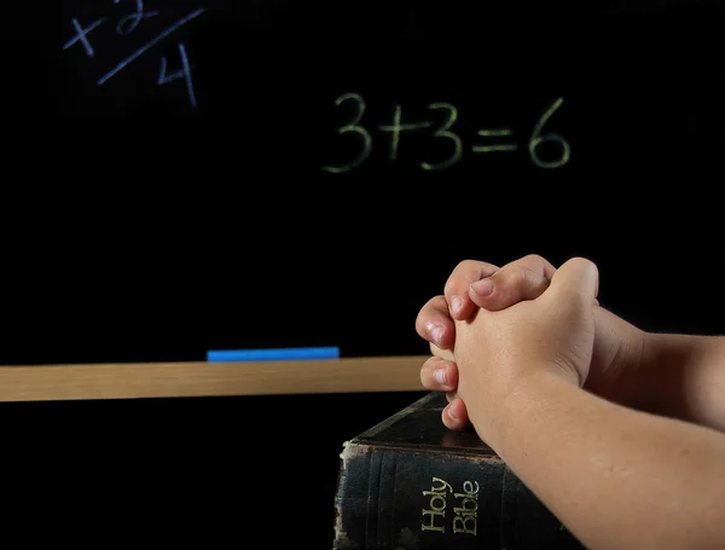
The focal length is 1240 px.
(1) How far is the blue chalk eraser near column 272, row 354 located from the spot at pixel column 36, row 221 in centimeters? No need to be exact. Spell it out.
Solution: twenty-five centimetres
(2) Need depth of the blue chalk eraser from the camera. Use centimeters. No need to be exact. Spell it out.
Solution: one hundred seventeen centimetres
(3) In this picture, how far from the camera is the spot at pixel column 400, row 219 in centimeters? No need to be exact. Spell it out.
Solution: one hundred eighteen centimetres
(4) If I drew a straight line from the spot at pixel column 364, row 116 to the spot at pixel column 32, row 351, how long would it be in centimeters? No need to be exact. Spell it out.
Solution: thirty-eight centimetres
(5) From the camera, how far is the spot at pixel column 32, row 351 in centimeters? No need to be exact. Spell it out.
Solution: one hundred fifteen centimetres
(6) I need to know if the spot at pixel column 364, row 116 is closer than 200 centimetres to the camera. Return a boolean.
Solution: true
(7) Tell me the distance from the viewpoint to the spot at pixel column 36, row 221. Use centimeters. No need to be exact. Spell it out.
Solution: one hundred fifteen centimetres
